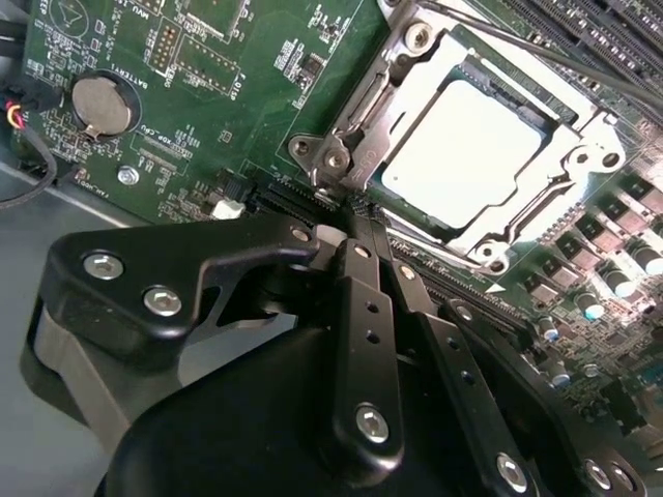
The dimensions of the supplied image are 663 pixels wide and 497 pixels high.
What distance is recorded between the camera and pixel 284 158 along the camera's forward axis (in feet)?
0.50

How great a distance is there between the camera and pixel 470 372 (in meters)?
0.09

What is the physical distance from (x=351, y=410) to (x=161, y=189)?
131 millimetres

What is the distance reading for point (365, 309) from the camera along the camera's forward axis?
0.09 meters

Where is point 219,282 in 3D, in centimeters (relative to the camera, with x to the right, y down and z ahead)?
(-2.4, 0.8, 9.0)

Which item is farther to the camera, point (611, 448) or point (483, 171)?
point (483, 171)

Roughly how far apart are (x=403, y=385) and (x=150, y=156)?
0.13 meters

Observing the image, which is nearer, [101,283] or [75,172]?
[101,283]

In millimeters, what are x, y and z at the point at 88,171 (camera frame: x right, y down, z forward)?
(-95, -30, 160)

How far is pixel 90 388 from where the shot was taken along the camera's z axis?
0.215ft

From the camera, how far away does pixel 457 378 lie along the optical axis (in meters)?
0.08

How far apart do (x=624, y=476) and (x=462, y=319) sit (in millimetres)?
47

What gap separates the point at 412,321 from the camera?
0.10 meters

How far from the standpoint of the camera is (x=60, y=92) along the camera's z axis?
14.3cm

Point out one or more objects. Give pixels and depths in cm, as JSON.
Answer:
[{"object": "cpu cover", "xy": [385, 93], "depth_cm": 13.1}, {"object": "thin metal locking lever", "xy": [498, 36], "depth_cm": 12.3}, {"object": "coin battery", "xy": [102, 105], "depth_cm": 13.9}]

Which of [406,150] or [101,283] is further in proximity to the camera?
[406,150]

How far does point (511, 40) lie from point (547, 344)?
0.452ft

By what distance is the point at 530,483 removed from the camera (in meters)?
0.07
